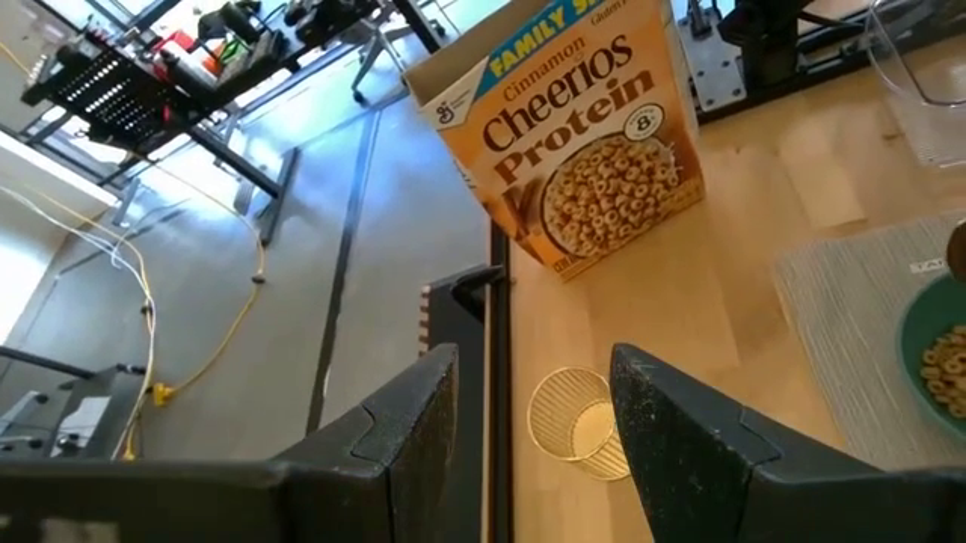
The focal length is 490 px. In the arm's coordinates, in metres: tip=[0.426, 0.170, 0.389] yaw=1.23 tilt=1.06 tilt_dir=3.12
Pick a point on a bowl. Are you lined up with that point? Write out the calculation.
Bowl: pixel (938, 308)
Going straight down, the gripper lands: below the image
Gap right in the image ≈ 0.181 m
Gap up in the image ≈ 0.147 m
Image right, in the arm's axes = (cos(yaw), sin(yaw)) = (cos(1.23), sin(1.23)) = (0.334, 0.942)
Image up, in the arm's axes = (-sin(yaw), cos(yaw)) = (-0.942, 0.334)
Move = gap right × image right + gap up × image up = 0.181 × (0.334, 0.942) + 0.147 × (-0.942, 0.334) = (-0.078, 0.220) m
New position = tip + move = (0.426, 0.170) + (-0.078, 0.220) = (0.348, 0.390) m
Distance to move = √((-0.078)² + 0.220²) = 0.233 m
Lined up (within 0.02 m)? 0.233 ≥ 0.02, so no
